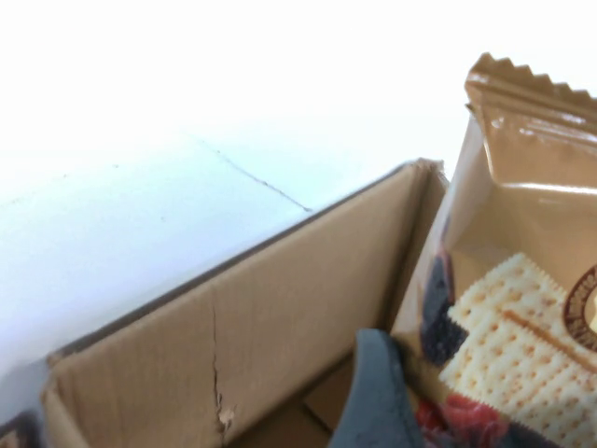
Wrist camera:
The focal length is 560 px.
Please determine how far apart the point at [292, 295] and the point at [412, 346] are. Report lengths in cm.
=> ~23.3 cm
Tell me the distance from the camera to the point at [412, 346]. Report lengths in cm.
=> ~10.0 cm
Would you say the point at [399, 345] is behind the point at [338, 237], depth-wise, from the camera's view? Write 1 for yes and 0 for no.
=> 0
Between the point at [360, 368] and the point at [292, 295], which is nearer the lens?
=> the point at [360, 368]
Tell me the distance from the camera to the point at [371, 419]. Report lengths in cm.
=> ~7.6 cm
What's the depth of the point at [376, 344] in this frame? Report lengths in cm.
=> ~10.1 cm
